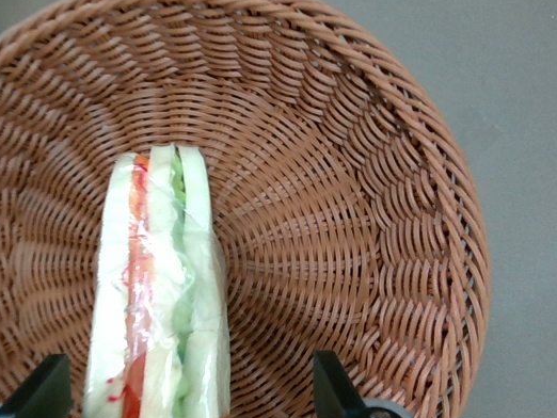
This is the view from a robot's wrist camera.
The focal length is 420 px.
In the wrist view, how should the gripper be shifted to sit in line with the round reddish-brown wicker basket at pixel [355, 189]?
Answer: 8.8 cm to the right, then 5.0 cm up
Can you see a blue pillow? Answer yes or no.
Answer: No
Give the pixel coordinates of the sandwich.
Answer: [158, 308]
